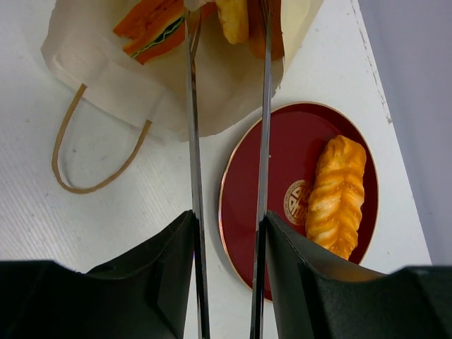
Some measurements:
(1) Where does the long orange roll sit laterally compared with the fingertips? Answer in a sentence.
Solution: Laterally, the long orange roll lies away from the gripper tips by 16.2 cm right.
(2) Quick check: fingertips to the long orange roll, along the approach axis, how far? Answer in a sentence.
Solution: Only counting the approach direction, the long orange roll is forward of the fingertip plane by 16.2 cm.
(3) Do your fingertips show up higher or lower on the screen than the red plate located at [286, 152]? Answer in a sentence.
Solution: In the shot, the fingertips appear lower than the red plate located at [286, 152].
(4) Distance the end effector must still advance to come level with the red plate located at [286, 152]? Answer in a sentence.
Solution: Only counting the approach direction, the red plate is forward of the fingertip plane by 20.7 cm.
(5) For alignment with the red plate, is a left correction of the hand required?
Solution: No.
